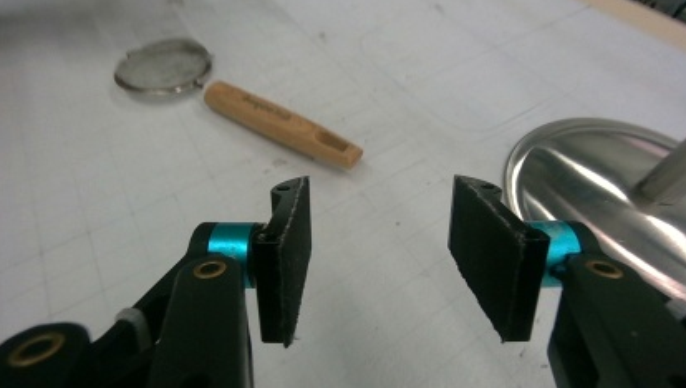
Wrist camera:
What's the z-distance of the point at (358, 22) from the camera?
324 mm
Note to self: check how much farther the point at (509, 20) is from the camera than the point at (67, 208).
118 mm
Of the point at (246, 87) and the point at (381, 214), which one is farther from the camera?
The point at (246, 87)
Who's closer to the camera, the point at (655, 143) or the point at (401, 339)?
The point at (401, 339)
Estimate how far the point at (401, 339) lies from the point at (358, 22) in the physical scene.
273 mm
